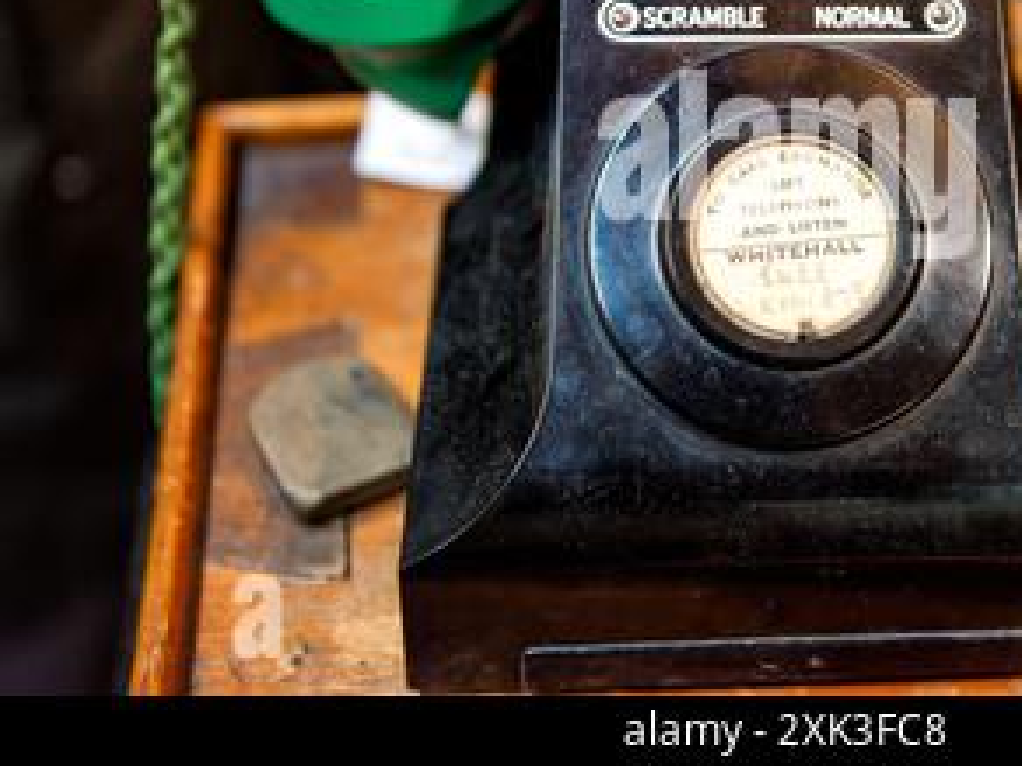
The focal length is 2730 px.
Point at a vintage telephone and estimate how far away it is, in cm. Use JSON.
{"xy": [754, 260], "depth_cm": 58.1}
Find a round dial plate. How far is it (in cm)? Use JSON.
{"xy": [792, 239], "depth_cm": 58.2}
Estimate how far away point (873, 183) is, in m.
0.591
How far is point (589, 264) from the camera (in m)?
0.593
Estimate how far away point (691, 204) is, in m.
0.586
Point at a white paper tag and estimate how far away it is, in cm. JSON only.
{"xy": [421, 145], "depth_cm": 72.8}
